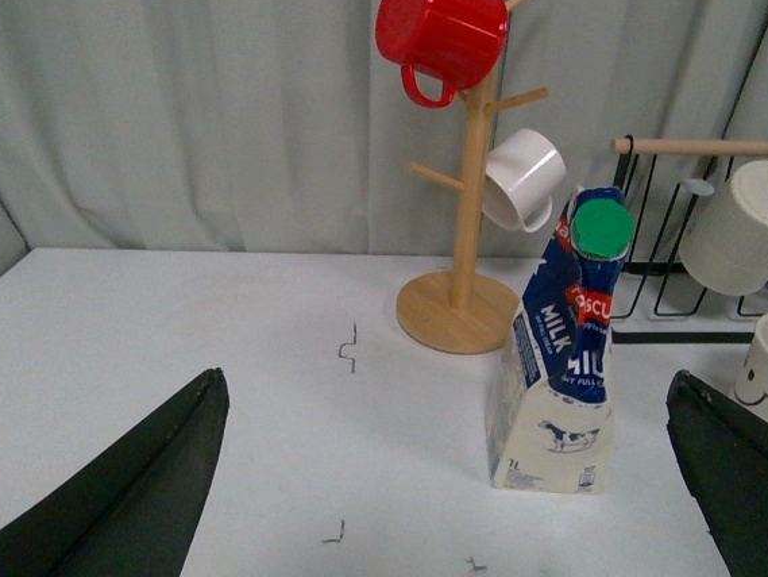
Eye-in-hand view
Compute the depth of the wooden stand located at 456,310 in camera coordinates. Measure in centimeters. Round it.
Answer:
53 centimeters
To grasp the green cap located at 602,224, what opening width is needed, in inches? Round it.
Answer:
1 inch
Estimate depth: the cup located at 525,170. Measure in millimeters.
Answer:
464 millimeters
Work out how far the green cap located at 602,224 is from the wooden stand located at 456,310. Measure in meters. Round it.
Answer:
0.26 meters
